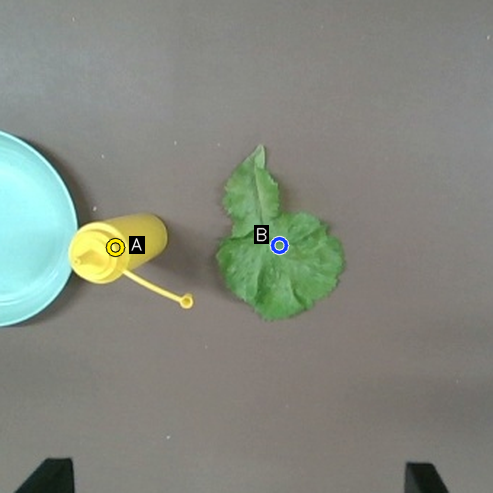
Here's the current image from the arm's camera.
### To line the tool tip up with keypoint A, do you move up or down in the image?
up

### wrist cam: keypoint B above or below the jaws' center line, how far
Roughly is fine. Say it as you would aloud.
up four centimetres

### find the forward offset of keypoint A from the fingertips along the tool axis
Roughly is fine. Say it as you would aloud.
twenty-seven centimetres

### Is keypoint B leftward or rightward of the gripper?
right

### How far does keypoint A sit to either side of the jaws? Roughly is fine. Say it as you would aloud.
left eleven centimetres

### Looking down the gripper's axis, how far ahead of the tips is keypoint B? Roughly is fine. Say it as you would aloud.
forty centimetres

